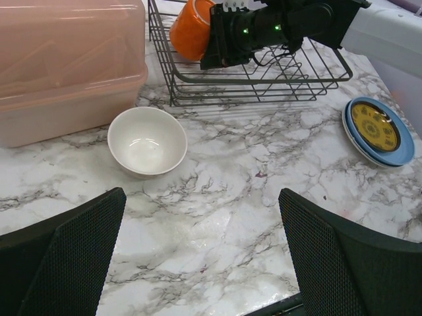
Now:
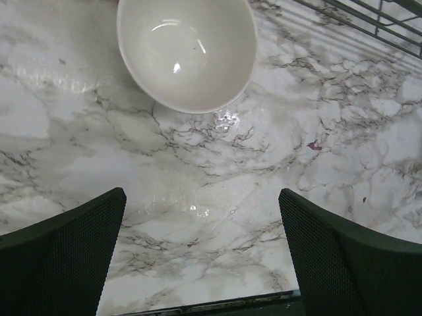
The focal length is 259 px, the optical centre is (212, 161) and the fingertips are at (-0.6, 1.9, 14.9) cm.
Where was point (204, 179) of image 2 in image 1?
[192, 220]
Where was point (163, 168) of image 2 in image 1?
[162, 221]
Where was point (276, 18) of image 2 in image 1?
[196, 117]
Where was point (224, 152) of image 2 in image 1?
[198, 199]
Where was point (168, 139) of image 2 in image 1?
[158, 203]
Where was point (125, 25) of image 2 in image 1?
[113, 143]
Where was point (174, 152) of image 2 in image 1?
[165, 209]
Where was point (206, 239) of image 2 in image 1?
[213, 263]
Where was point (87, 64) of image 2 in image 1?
[99, 178]
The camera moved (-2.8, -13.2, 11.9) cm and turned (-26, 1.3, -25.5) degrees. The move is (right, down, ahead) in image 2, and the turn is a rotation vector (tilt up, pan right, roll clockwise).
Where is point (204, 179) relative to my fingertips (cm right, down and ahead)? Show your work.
In image 1: (192, 220)
Lens distortion: small
Corrected for the turn = (192, 220) rotated by (26, -1.3, 25.5) degrees = (189, 88)
Disparity in y = 88 - 179 = -91 px
Pixels from centre = 88 - 161 = -73 px
Depth = (focal length · move down - pixels from centre · move ahead) / disparity = (259 · (-13.2) - (-73) · 11.9) / (-91) = (-3418.8 - (-868.7)) / (-91) = -2550.1 / (-91) = 28.0 cm
Right of the camera = (x - centre x) · depth / focal length = (204 - 212) · 28.0 / 259 = -0.9 cm
Down from the camera = (y - centre y) · depth / focal length = (179 - 161) · 28.0 / 259 = 1.9 cm
From the fingertips = (right, down, depth) - fingertips = (-0.9, 1.9, 28.0) - (-0.6, 1.9, 14.9) = (-0.3, 0.0, 13.1) cm
Between the fingers? no
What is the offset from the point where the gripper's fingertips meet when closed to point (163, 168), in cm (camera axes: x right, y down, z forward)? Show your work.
In image 1: (162, 221)
Lens distortion: small
Corrected for the turn = (162, 221) rotated by (26, -1.3, 25.5) degrees = (160, 76)
Disparity in y = 76 - 168 = -92 px
Pixels from centre = 76 - 161 = -85 px
Depth = (focal length · move down - pixels from centre · move ahead) / disparity = (259 · (-13.2) - (-85) · 11.9) / (-92) = (-3418.8 - (-1011.5)) / (-92) = -2407.3 / (-92) = 26.2 cm
Right of the camera = (x - centre x) · depth / focal length = (163 - 212) · 26.2 / 259 = -5.0 cm
Down from the camera = (y - centre y) · depth / focal length = (168 - 161) · 26.2 / 259 = 0.7 cm
From the fingertips = (right, down, depth) - fingertips = (-5.0, 0.7, 26.2) - (-0.6, 1.9, 14.9) = (-4.4, -1.2, 11.3) cm
Between the fingers? no
